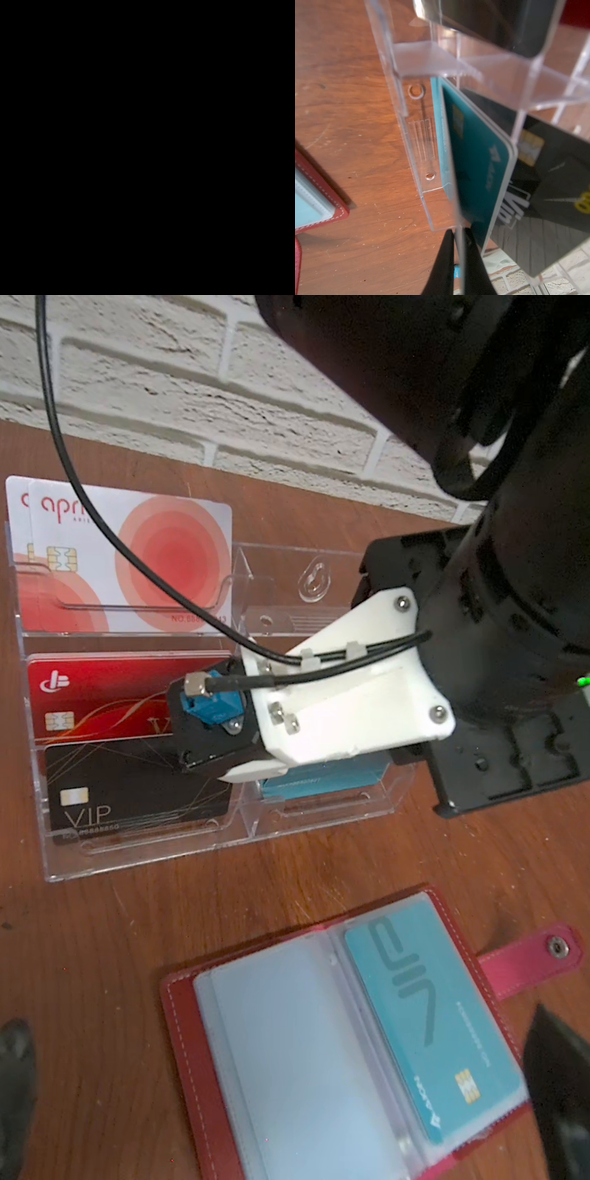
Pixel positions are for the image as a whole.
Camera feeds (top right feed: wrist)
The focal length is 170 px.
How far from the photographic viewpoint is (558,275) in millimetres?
463

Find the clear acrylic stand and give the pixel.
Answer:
[411, 128]

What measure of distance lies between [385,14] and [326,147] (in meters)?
0.067

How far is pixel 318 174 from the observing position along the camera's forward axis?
0.332ft

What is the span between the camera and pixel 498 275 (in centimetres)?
55.9

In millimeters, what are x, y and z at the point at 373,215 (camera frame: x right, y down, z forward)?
(-55, 52, 142)

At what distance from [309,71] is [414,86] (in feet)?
0.128

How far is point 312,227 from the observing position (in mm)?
123

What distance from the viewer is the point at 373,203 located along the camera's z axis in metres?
0.131

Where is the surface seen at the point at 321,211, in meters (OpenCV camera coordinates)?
(-0.072, 0.036, 0.108)

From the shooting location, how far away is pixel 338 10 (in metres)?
0.058

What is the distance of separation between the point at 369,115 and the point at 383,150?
0.023 meters

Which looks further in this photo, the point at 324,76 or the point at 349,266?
the point at 349,266

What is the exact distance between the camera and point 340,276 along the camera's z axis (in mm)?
205

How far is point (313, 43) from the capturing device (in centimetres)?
6.3

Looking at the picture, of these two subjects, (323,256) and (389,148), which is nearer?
(389,148)

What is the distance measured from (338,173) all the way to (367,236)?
0.085 metres
